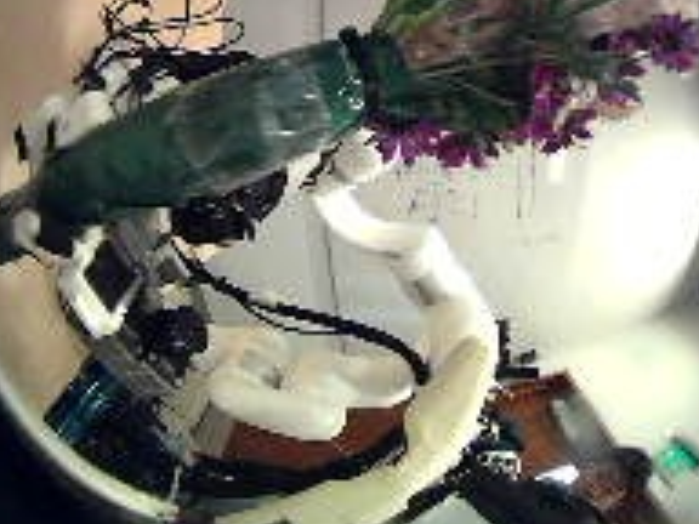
The surface at <642, 154> sits 80.8 centimetres from the camera.
Along the optical axis, the surface at <227, 252> is offset behind the surface at <300, 30> by 56.1 centimetres.
The vector from the surface at <227, 252> to the surface at <395, 198> has a length of 88.9 centimetres.
The distance from the camera to the surface at <606, 220> comes out to 101.0 centimetres.
In camera coordinates, the surface at <522, 194> has a depth of 103.0 centimetres.
The vector from the surface at <522, 194> to the surface at <606, 220> has a length of 52.3 centimetres.
